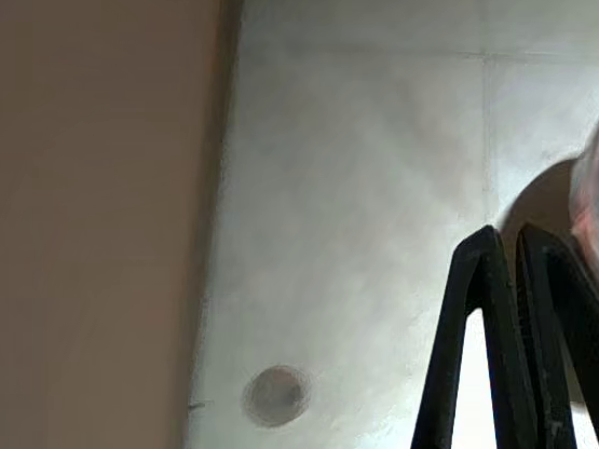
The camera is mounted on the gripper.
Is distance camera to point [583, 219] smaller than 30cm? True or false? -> False
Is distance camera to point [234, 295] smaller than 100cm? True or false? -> True
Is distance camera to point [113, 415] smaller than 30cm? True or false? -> False
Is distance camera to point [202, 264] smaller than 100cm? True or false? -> True
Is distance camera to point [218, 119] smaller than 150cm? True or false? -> True
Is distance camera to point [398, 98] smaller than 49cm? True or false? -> False
